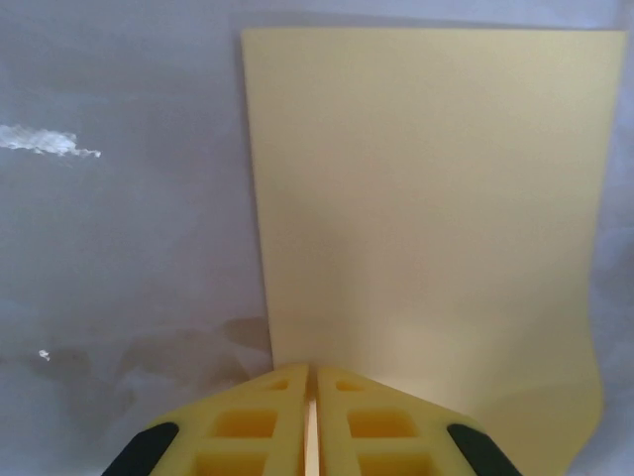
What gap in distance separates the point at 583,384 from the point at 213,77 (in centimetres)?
14.9

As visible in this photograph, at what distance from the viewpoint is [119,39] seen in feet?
0.209

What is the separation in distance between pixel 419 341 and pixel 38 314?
0.086m

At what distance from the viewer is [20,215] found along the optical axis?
0.066m

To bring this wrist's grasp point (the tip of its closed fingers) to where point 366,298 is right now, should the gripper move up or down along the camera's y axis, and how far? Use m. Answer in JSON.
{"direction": "up", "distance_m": 0.020}

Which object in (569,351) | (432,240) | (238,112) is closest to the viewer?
(238,112)

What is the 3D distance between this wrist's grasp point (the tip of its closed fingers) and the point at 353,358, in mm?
12

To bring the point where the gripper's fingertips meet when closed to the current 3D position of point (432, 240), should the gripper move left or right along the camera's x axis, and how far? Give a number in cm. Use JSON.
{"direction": "right", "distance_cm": 2.9}

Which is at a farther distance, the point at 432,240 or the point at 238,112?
the point at 432,240

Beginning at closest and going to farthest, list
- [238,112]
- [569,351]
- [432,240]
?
[238,112], [432,240], [569,351]

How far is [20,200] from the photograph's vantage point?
6.6 cm

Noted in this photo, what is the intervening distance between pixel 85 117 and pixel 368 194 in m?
0.056

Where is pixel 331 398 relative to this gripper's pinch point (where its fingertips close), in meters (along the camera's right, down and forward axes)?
(0.003, -0.005, -0.021)

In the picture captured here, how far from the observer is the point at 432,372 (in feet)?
0.353

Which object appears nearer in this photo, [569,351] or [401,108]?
[401,108]

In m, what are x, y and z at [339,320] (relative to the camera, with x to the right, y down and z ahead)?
(0.007, 0.019, 0.093)

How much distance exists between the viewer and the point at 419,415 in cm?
6.7

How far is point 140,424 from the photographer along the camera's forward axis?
84mm

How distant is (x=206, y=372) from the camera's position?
0.281 feet

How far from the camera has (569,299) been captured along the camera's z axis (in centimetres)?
11.7

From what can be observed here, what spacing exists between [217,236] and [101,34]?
39 millimetres

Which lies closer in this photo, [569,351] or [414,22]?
[414,22]

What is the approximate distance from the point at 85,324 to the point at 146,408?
23mm

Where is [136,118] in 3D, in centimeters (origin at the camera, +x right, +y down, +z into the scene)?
(-3.1, -2.1, 6.8)

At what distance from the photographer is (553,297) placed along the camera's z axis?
11.4cm

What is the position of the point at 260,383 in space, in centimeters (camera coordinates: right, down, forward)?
(-1.0, 2.9, 7.9)

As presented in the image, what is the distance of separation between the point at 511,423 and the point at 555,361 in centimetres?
2.5
